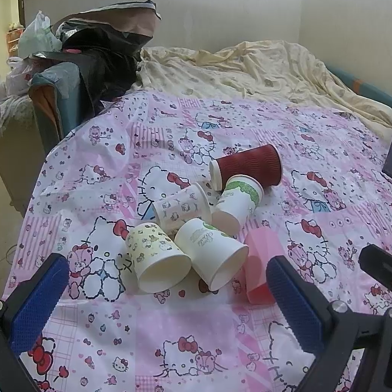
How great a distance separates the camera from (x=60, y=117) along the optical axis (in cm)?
43.0

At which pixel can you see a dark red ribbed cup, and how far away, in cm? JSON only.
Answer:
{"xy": [248, 170], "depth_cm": 42.0}

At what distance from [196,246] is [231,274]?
70 mm

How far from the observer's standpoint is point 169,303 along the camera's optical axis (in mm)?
274

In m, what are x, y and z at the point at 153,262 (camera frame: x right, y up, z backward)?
(-0.045, -0.073, -0.246)

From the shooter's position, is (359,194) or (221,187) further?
(359,194)

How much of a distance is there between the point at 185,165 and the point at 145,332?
35.6cm

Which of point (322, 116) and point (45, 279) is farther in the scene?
point (322, 116)

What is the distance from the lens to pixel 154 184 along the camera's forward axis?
43.0cm

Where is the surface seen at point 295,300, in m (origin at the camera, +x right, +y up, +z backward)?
(0.042, -0.043, -0.084)

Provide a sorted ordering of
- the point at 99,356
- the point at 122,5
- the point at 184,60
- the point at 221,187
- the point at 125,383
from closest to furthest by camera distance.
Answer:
the point at 125,383 → the point at 99,356 → the point at 221,187 → the point at 122,5 → the point at 184,60

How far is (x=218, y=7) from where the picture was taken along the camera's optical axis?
127.5 cm

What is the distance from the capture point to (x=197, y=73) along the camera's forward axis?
115.5 cm

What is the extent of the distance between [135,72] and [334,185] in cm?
104.7

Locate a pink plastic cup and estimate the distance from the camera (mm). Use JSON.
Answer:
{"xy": [260, 269], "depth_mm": 273}

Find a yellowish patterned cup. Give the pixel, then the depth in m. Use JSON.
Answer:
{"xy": [155, 261], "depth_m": 0.247}

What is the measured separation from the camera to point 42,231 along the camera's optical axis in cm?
32.0

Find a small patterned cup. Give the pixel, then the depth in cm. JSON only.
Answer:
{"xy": [184, 206], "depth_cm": 32.7}

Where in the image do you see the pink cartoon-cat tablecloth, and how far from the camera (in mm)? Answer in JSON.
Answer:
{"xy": [184, 355], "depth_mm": 224}

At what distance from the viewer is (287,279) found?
92mm

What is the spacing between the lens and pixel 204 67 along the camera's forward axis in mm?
1293

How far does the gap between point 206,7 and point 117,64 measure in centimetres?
89.0

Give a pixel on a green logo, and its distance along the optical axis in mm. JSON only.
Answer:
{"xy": [212, 253], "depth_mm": 268}
